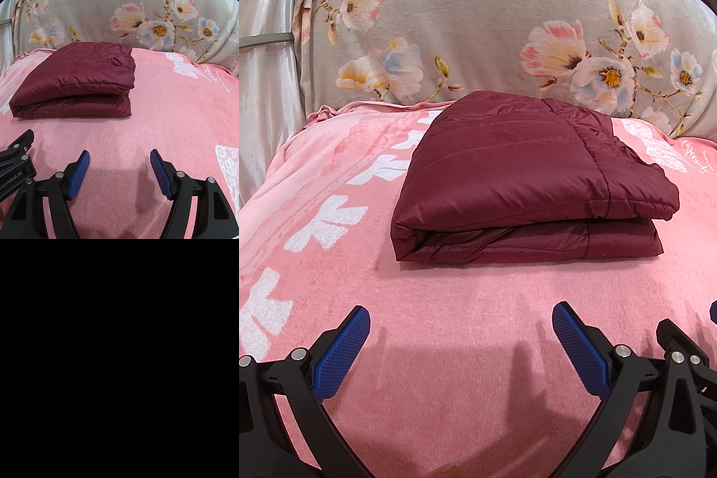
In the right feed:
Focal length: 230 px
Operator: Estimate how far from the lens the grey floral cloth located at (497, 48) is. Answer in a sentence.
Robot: It's roughly 41.8 centimetres from the lens.
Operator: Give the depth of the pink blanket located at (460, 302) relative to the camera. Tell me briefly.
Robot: Approximately 15.3 centimetres.
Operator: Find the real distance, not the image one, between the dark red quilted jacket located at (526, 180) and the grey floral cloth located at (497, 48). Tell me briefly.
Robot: Roughly 52.4 centimetres.
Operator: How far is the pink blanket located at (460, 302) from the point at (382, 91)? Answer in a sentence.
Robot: The distance is about 67.0 centimetres.
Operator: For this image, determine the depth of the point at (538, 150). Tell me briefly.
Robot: 15.3 centimetres, roughly.
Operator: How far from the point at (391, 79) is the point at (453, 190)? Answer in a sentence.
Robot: It comes to 60.4 centimetres.
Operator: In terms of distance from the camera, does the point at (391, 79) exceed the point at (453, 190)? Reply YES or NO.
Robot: YES
